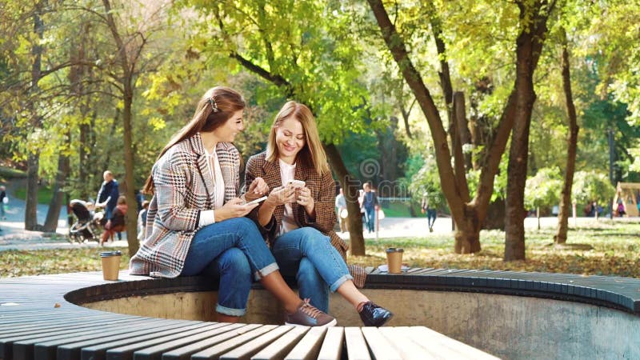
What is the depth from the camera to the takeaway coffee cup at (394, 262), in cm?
637.9
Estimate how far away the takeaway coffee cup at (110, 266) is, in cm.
586.3
